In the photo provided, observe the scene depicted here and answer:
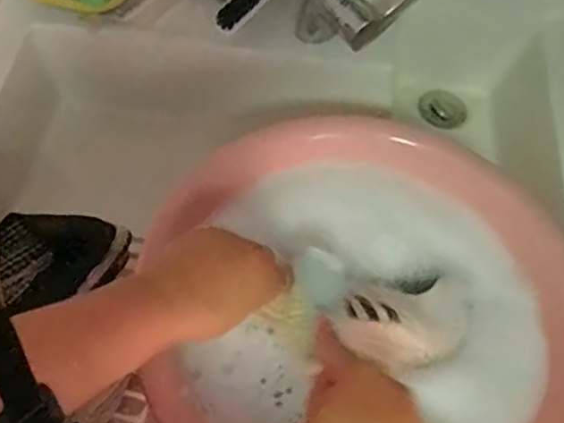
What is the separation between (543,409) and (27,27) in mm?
599

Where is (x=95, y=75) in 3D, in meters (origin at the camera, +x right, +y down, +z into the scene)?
(-0.212, -0.155, 0.700)

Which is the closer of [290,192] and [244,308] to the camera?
[244,308]

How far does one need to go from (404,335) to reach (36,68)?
464 millimetres

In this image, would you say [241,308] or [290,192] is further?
[290,192]

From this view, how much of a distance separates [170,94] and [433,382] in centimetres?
43.1

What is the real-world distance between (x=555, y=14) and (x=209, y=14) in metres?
0.392

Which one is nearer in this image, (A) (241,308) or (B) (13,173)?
(A) (241,308)

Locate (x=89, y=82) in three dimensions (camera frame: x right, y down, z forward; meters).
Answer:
(-0.219, -0.147, 0.702)

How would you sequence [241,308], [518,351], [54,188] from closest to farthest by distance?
[241,308]
[518,351]
[54,188]

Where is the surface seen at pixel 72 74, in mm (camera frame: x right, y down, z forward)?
(-234, -153, 687)

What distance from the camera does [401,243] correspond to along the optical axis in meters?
0.589

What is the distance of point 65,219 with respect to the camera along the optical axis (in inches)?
22.43

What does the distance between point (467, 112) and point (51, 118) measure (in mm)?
502

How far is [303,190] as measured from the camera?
0.588 meters

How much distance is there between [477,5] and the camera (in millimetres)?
748

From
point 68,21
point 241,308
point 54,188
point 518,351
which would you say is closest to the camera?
point 241,308

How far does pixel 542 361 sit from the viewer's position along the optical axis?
530 millimetres

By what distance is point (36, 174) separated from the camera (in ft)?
2.353

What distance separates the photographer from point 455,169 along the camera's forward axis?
57.6 cm

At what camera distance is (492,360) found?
1.777 feet

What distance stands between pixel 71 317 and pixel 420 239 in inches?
12.72

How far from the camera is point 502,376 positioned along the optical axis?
533 millimetres
